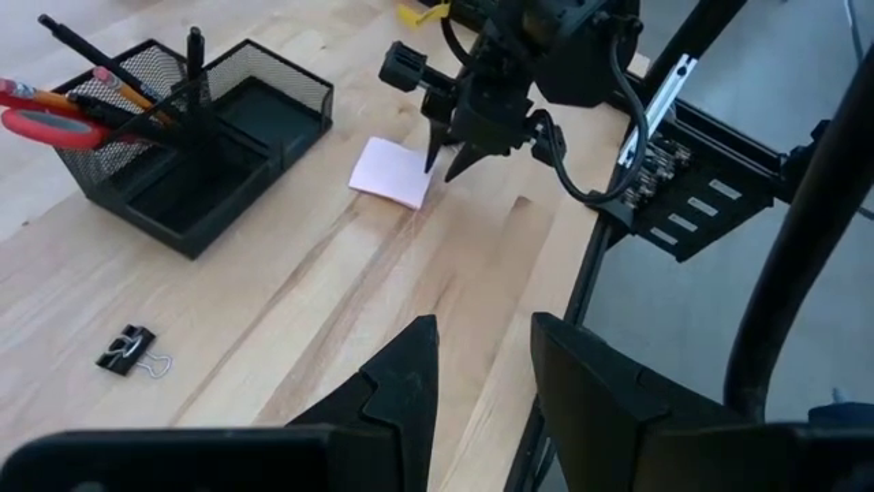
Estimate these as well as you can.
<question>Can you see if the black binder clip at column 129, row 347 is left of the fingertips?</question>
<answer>yes</answer>
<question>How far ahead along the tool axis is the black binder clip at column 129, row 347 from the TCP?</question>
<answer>16.5 cm</answer>
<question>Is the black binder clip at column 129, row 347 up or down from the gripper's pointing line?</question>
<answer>down</answer>
